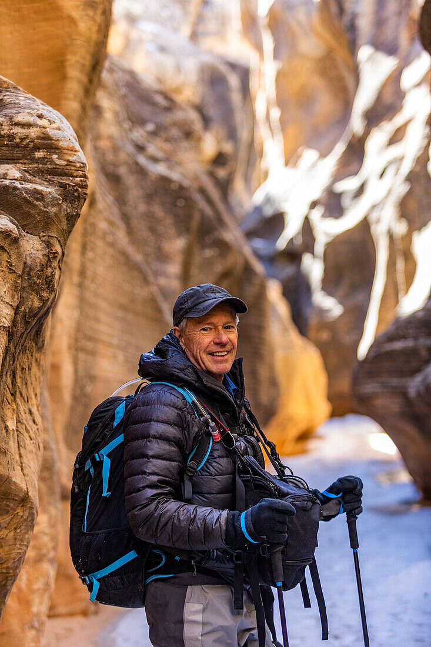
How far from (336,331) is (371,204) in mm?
4609

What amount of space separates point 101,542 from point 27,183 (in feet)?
4.16

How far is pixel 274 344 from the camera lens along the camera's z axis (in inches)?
422

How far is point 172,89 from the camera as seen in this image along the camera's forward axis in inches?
715

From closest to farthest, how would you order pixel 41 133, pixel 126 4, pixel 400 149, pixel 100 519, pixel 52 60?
pixel 100 519
pixel 41 133
pixel 52 60
pixel 400 149
pixel 126 4

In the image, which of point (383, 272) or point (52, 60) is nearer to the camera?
point (52, 60)

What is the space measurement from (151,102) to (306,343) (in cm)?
750

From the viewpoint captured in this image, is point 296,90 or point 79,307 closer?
point 79,307

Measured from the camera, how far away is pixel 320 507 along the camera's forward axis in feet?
5.52

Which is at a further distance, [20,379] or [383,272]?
[383,272]

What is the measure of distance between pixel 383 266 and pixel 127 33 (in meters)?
11.9

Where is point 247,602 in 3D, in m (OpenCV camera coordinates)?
(0.11, 0.95, 1.89)

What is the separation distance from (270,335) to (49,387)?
5.03m

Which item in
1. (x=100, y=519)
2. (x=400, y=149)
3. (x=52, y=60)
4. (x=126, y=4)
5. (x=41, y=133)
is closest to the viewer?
(x=100, y=519)

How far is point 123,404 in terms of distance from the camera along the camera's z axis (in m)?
1.92

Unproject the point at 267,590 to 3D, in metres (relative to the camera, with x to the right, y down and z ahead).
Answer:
(0.18, 0.90, 1.87)

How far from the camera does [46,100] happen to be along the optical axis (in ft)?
12.1

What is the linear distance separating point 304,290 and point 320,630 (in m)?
18.1

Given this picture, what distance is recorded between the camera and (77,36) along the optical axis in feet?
12.1

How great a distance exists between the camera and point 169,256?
22.8 ft

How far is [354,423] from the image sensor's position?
18.1 metres

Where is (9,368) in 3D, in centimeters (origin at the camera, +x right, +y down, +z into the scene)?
(-77, 17, 206)

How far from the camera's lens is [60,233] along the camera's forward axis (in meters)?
2.10
